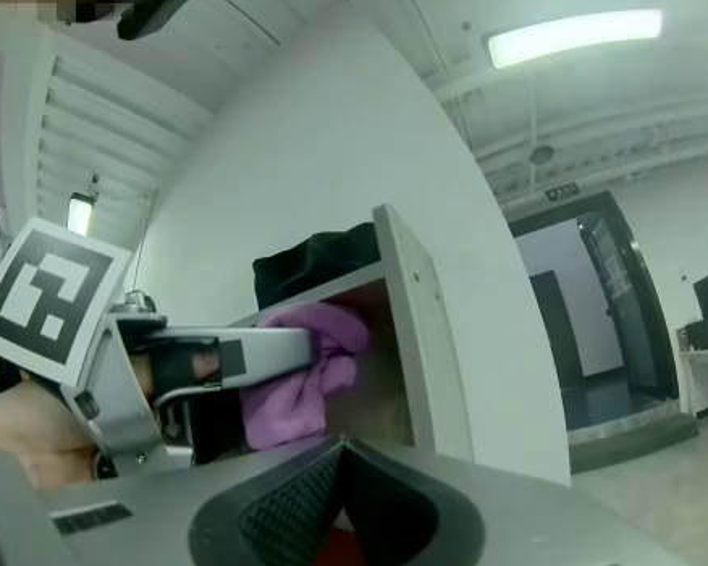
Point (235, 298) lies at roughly 509 millimetres from the camera.
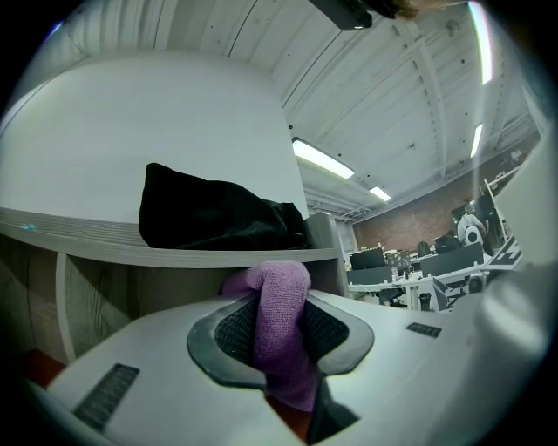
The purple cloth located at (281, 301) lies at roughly 71 millimetres from the camera.
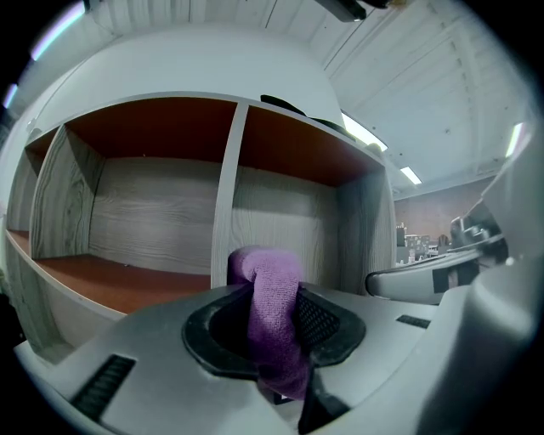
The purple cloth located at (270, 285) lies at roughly 72 millimetres from the camera.
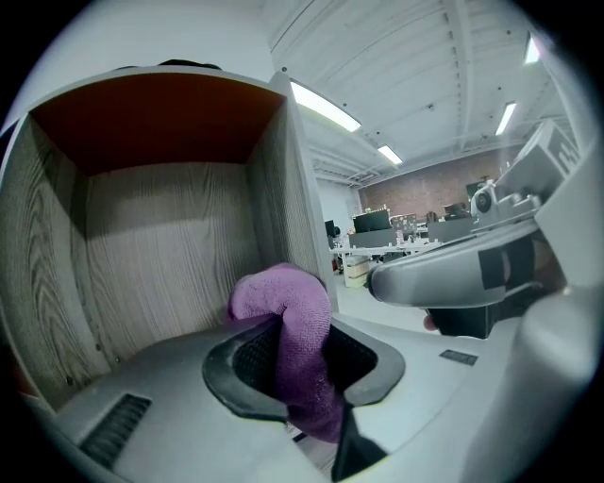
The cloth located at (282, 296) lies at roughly 88 millimetres from the camera.
